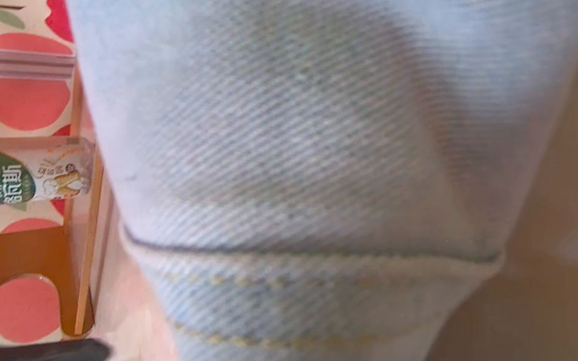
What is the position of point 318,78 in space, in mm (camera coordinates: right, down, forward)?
(4, -13, 54)

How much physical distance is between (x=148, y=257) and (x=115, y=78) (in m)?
0.025

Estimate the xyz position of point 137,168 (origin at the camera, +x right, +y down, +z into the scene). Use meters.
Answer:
(-0.023, -0.002, 0.062)

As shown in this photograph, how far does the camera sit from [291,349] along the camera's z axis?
59 mm

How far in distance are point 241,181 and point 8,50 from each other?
86.3cm

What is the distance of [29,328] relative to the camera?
718mm

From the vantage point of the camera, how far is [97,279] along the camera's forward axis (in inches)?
22.96

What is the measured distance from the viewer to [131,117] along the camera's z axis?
0.201 ft

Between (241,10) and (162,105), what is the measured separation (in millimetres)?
17

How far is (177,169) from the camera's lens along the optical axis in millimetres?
59

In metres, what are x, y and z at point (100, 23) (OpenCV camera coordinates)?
(-0.028, -0.022, 0.060)

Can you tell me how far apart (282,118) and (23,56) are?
0.866 metres

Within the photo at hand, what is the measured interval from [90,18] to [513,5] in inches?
2.41

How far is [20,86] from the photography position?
77.6 centimetres

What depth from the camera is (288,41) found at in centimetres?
5.3

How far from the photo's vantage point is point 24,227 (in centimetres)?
73.8

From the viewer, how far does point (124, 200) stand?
0.216 ft
